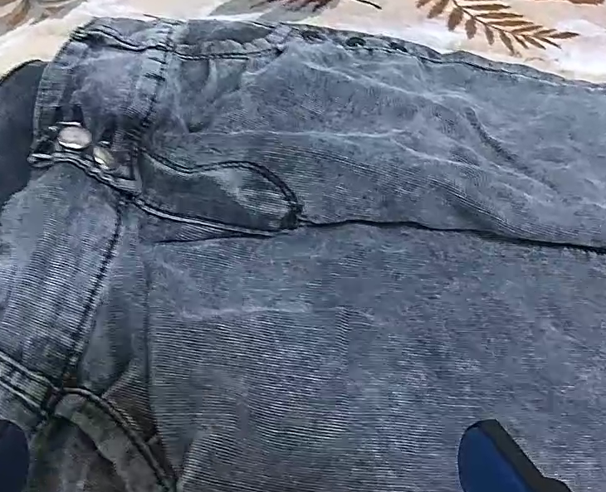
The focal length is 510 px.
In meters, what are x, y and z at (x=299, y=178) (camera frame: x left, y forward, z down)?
(0.002, 0.250, -0.033)

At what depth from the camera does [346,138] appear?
25.8 centimetres

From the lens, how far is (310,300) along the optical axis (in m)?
0.220

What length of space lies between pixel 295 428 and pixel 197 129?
0.527 ft

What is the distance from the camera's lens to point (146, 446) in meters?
0.177

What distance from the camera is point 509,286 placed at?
0.809ft

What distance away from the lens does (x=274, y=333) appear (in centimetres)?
20.7

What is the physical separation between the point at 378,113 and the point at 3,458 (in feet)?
0.823

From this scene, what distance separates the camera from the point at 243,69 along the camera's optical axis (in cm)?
28.7

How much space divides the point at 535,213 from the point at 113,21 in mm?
296

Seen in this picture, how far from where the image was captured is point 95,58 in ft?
0.889

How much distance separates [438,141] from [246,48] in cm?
13.2

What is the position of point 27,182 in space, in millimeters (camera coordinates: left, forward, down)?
(136, 227, -34)

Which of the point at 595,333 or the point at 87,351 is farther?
the point at 595,333

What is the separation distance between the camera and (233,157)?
252mm

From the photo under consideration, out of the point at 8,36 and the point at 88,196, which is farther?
the point at 8,36

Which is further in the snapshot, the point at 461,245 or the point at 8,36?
the point at 8,36

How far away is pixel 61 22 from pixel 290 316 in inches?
14.05

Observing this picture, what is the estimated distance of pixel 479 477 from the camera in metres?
0.098

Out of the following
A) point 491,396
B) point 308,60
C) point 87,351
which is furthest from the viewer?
point 308,60

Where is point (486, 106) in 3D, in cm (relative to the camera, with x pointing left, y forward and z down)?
(-13.0, 33.3, -9.8)

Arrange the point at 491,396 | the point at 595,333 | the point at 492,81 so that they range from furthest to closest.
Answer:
the point at 492,81, the point at 595,333, the point at 491,396
